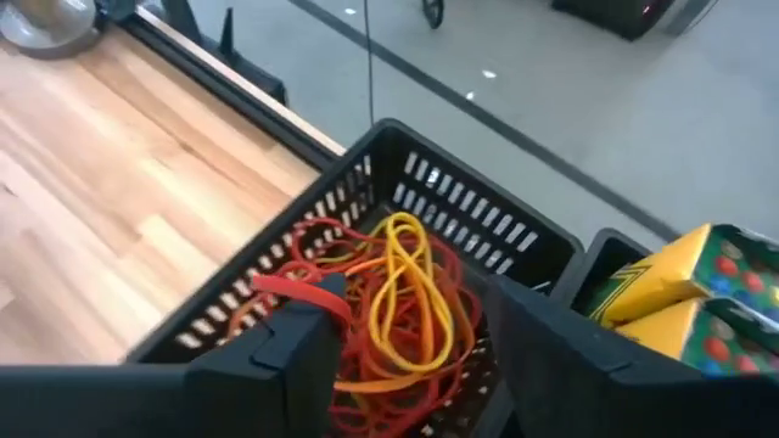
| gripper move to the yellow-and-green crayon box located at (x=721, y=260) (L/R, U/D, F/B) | 9.5 centimeters to the right, then 0.1 centimeters up, then 1.5 centimeters forward |
